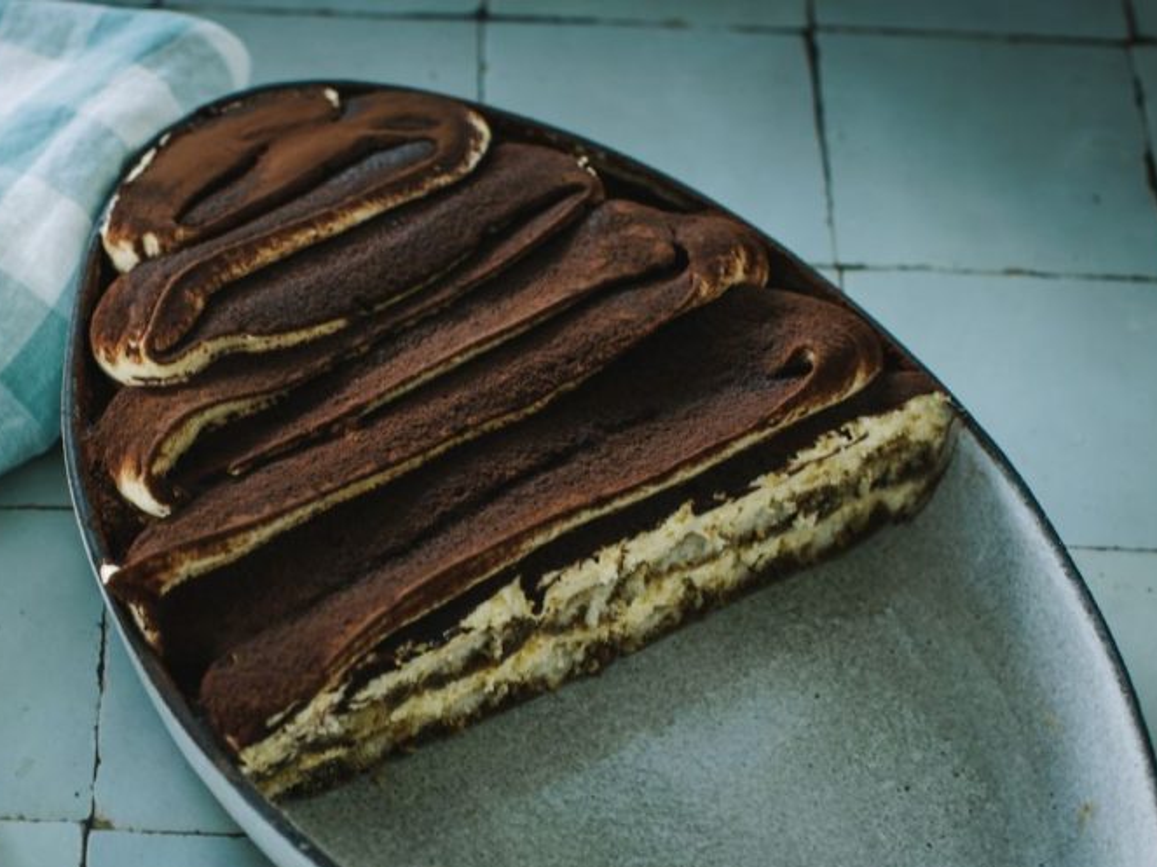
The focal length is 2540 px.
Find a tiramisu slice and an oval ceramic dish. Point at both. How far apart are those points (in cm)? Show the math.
Tiramisu slice: at (454, 421), depth ≈ 57.3 cm
Oval ceramic dish: at (772, 834), depth ≈ 58.0 cm
Gap in the image plane ≈ 11.9 cm
Depth gap = 58.0 − 57.3 = 0.7 cm
Straight-line distance = √(gap in the image plane² + depth gap²) = √(11.9² + 0.7²) = 11.9 cm
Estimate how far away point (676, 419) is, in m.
0.58
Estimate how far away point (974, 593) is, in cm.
59.7
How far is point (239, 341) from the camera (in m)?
0.58
